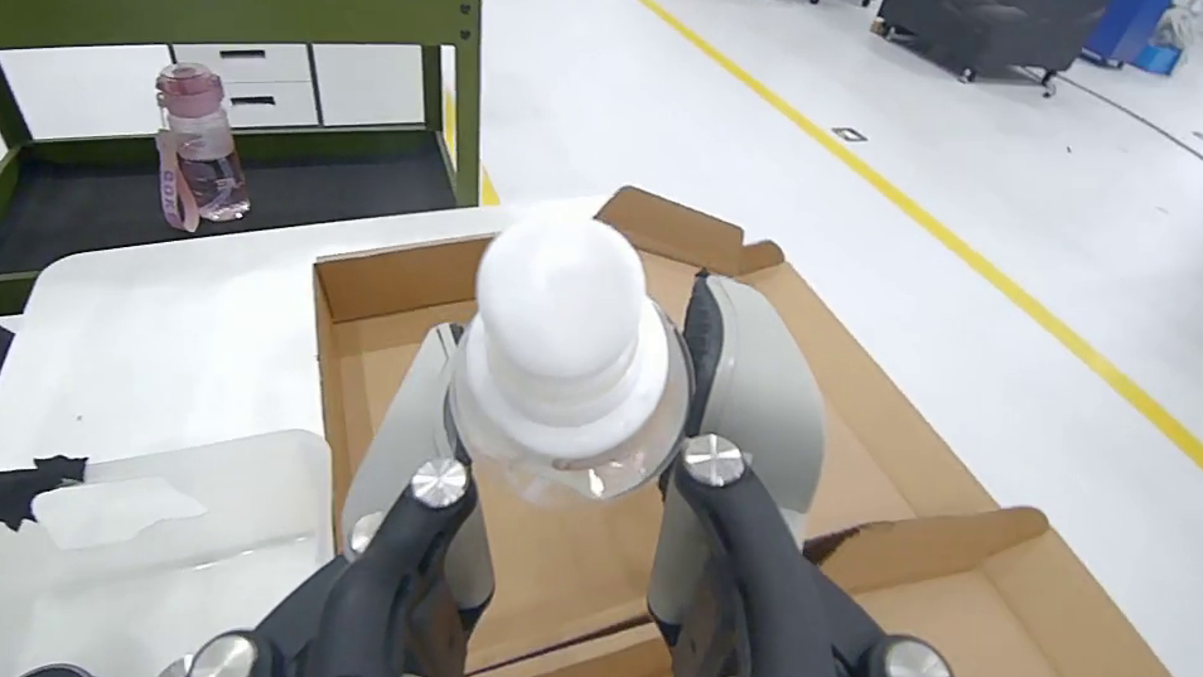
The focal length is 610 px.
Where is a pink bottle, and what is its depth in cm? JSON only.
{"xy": [201, 156], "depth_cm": 82.4}
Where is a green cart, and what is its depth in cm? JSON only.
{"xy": [148, 24], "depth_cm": 55.7}
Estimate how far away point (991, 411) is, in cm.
135.1
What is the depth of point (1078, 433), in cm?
133.8
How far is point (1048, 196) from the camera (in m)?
2.232
